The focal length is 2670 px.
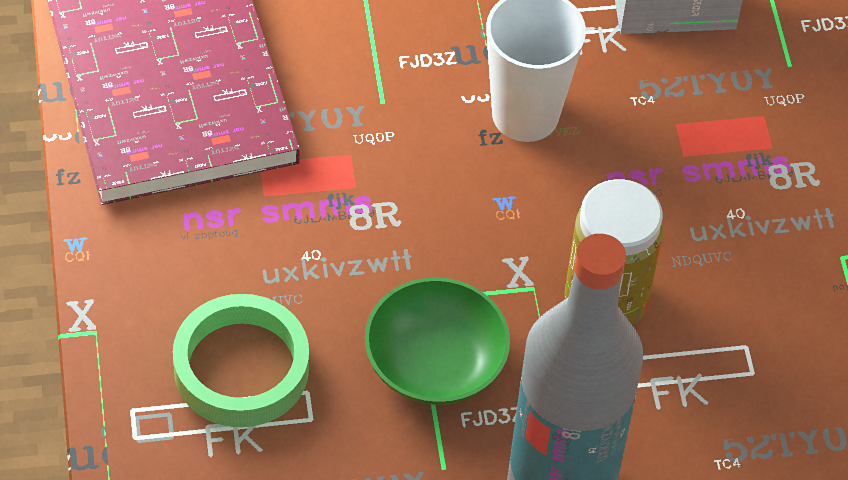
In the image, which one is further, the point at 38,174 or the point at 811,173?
the point at 38,174

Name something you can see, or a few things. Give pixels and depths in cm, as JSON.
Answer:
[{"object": "bottle", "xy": [579, 376], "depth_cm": 168.6}]

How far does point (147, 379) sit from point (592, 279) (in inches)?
16.65

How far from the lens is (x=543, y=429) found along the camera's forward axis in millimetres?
1742

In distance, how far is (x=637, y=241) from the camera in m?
1.851

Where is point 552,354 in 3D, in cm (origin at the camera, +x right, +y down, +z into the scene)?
(8.1, 7.2, 168.9)

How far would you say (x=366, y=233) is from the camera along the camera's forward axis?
198.5cm

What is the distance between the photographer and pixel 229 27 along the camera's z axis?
2.062 metres

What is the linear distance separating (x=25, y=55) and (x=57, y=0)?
118.6cm

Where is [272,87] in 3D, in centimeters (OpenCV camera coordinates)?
(-11.5, -11.6, 203.2)

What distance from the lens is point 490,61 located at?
77.87 inches

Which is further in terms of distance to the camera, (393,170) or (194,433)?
(393,170)

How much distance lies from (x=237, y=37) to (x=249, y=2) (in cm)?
3.6

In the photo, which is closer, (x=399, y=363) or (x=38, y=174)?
(x=399, y=363)

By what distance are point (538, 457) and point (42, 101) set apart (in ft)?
1.702

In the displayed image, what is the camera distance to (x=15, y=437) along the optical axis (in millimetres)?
2948

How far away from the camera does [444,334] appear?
193.5 centimetres

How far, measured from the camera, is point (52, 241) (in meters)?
1.971
